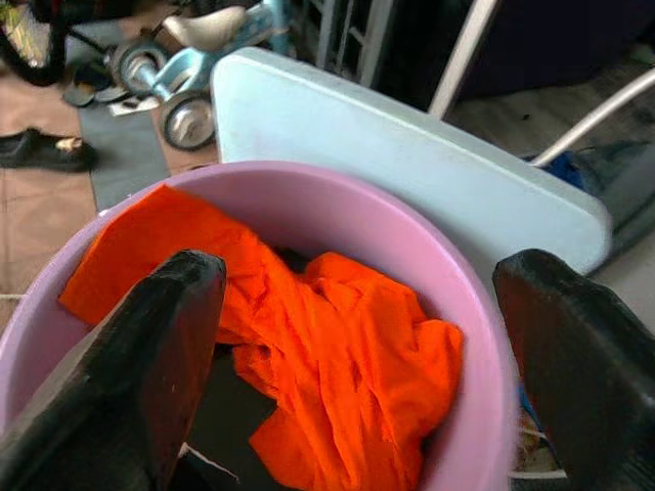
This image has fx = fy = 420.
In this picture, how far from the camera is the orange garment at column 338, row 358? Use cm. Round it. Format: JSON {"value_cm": 31}
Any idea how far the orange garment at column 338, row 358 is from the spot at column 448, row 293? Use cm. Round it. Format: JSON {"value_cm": 10}
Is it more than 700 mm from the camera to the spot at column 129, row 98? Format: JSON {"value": true}
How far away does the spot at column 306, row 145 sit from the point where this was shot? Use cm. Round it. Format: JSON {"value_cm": 36}
